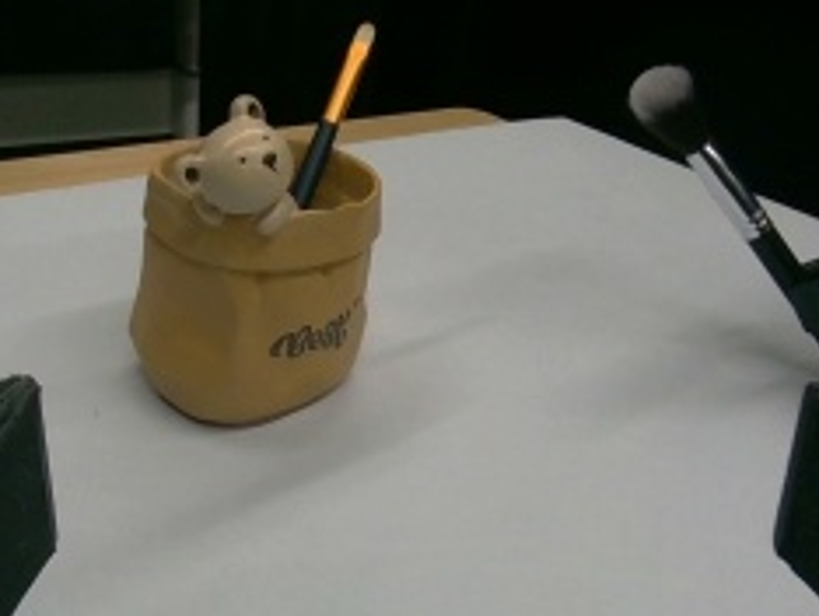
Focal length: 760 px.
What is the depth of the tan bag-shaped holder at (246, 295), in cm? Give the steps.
True span ≈ 7.6 cm
Opposite edges: (143, 208), (376, 235)
Apparent span = sqrt((376 - 143)^2 + (235 - 208)^2) = 235 px
Distance from the camera = focal length * true span / apparent span = 760 * 7.6 / 235 = 24.6 cm
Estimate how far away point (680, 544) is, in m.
0.245
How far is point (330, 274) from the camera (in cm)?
24.8
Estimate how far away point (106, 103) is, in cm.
170.0
